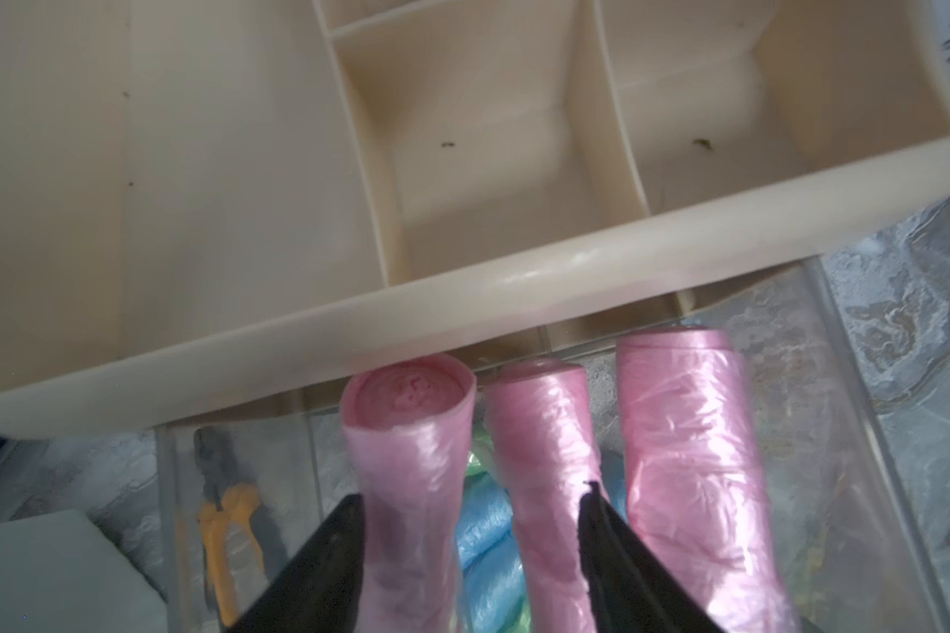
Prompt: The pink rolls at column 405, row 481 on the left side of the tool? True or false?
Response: True

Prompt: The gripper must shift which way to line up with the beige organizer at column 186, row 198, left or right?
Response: Left

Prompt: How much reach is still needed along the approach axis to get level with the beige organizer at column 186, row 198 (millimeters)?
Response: Around 47mm

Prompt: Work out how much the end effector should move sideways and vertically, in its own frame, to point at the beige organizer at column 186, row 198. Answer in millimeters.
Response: Left 85mm and up 67mm

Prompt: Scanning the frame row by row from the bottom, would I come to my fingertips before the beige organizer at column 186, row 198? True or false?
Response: True

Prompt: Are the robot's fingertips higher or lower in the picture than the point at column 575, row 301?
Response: Lower

